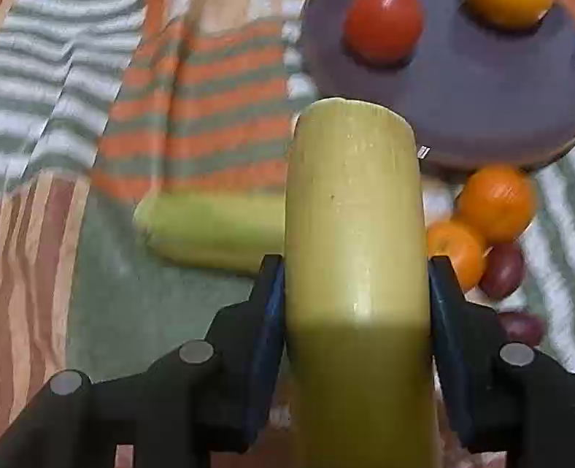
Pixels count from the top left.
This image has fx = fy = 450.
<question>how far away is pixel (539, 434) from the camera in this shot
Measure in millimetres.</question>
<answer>About 57 mm.</answer>
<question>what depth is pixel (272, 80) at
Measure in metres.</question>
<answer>About 0.237 m.</answer>
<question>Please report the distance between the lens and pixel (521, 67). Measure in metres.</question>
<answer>About 0.237 m.</answer>
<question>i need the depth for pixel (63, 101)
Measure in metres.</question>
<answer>About 0.221 m.</answer>
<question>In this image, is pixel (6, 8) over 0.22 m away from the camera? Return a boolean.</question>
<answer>True</answer>
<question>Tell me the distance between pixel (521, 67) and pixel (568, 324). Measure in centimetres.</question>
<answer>About 16.1 cm.</answer>
